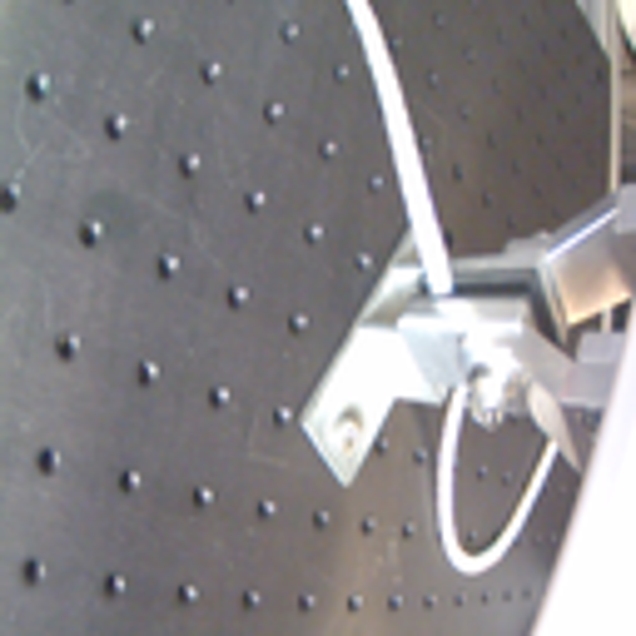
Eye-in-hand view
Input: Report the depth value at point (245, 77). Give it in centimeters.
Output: 16.3 cm
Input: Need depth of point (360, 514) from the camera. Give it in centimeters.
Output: 19.5 cm
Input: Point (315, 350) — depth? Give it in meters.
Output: 0.181 m
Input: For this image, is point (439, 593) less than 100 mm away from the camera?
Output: No
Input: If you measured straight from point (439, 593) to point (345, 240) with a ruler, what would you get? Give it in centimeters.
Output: 13.0 cm
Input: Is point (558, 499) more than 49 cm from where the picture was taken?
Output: No
